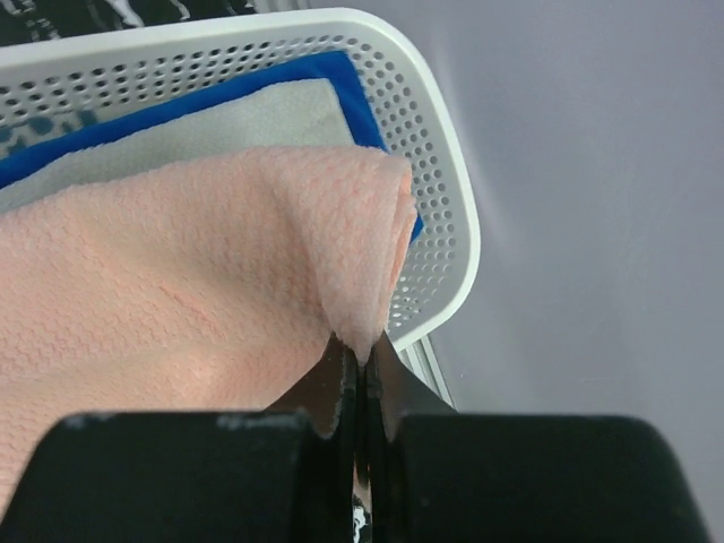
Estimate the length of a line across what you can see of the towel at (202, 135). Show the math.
Real size ≈ 18.2 cm
Edges: (43, 167), (340, 108)
Size in pixels = sqrt((340 - 43)^2 + (167 - 108)^2) = 303 px
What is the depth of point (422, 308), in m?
0.356
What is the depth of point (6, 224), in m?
0.169
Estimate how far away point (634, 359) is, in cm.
31.1
